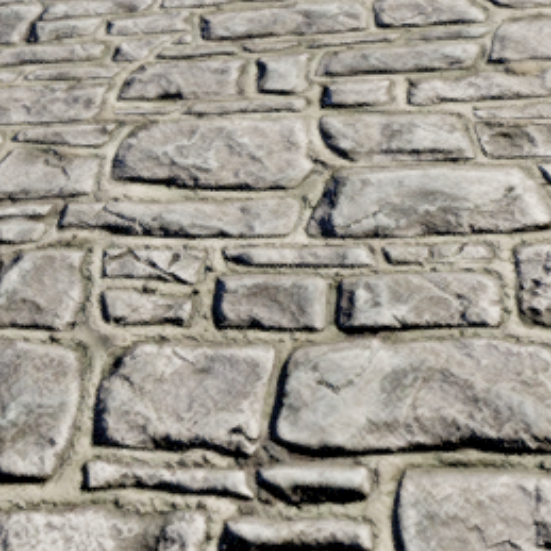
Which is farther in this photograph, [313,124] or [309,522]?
[313,124]

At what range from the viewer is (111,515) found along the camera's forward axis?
187 cm

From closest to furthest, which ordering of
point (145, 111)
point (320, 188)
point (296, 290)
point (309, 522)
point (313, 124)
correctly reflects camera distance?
point (309, 522)
point (296, 290)
point (320, 188)
point (313, 124)
point (145, 111)

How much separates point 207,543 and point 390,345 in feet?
2.75

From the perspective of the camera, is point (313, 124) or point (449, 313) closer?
point (449, 313)

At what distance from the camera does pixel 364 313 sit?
2.31m

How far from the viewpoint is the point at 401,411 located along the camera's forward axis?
2.04 meters

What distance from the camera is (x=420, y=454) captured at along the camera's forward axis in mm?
1937

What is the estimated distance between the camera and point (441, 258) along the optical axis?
246cm

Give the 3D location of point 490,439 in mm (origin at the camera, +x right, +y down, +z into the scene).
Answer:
(597, 459, 1955)

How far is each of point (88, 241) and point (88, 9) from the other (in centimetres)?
225

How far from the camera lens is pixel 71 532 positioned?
1839mm

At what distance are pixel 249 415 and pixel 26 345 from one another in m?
0.85

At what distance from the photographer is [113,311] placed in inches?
94.6

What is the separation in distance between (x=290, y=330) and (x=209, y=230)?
611 millimetres

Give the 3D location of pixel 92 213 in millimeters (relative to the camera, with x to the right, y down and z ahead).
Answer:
(-770, -259, 2802)

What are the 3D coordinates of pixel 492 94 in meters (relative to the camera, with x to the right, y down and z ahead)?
(0.98, -0.83, 3.17)

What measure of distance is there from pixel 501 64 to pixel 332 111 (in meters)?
0.87

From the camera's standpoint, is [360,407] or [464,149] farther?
[464,149]

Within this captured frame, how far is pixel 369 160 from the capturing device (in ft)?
9.51

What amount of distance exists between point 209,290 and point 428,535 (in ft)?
3.61

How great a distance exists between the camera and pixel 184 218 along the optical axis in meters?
2.73

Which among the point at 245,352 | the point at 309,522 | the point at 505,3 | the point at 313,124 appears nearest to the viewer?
the point at 309,522
